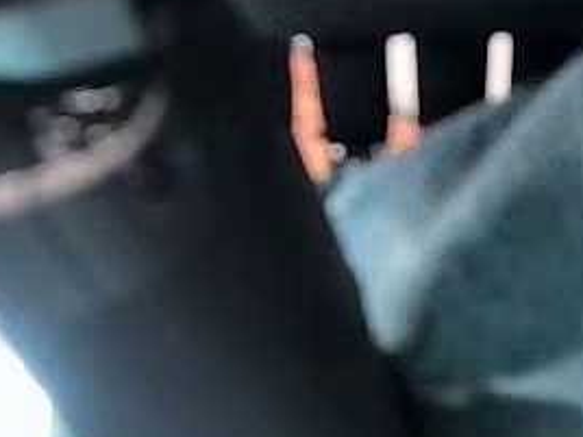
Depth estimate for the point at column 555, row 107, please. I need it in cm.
roughly 8.1 centimetres

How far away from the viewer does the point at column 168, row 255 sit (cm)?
roughly 6.7 centimetres

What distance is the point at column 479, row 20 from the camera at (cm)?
roughly 7.2 centimetres

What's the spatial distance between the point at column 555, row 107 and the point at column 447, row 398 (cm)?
roughly 4.2 centimetres

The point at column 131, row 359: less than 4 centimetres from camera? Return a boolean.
false

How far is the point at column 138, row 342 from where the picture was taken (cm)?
roughly 7.2 centimetres

